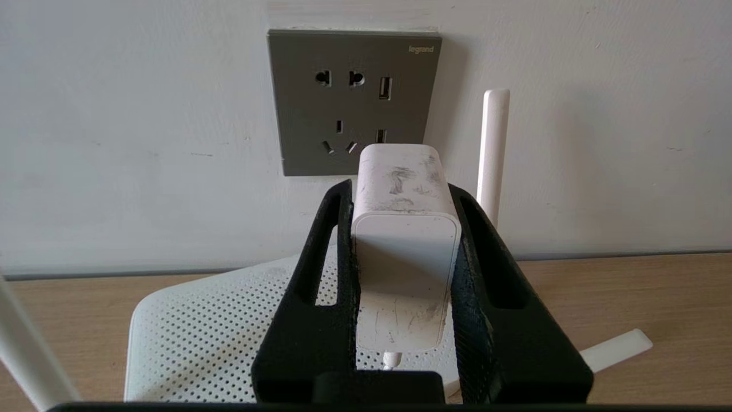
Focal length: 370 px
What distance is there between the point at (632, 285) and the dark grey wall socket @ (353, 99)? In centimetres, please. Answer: 29.9 cm
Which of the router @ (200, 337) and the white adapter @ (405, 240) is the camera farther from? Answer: The router
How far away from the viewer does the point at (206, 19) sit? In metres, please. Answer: 0.183 m
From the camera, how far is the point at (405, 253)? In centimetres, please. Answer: 10.0 cm
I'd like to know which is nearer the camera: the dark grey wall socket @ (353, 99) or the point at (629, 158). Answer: The dark grey wall socket @ (353, 99)
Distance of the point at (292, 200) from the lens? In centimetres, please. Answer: 26.8 cm
